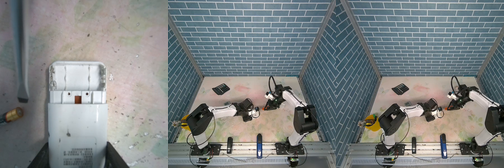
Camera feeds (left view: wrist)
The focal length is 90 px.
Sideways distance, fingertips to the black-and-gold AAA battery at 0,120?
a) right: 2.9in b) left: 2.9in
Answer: b) left: 2.9in
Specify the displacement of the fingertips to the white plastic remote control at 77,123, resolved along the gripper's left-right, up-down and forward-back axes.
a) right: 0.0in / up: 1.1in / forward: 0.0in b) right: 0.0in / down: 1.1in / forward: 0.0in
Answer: a) right: 0.0in / up: 1.1in / forward: 0.0in
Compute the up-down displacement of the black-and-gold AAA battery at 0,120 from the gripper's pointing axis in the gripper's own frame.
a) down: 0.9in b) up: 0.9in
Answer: b) up: 0.9in
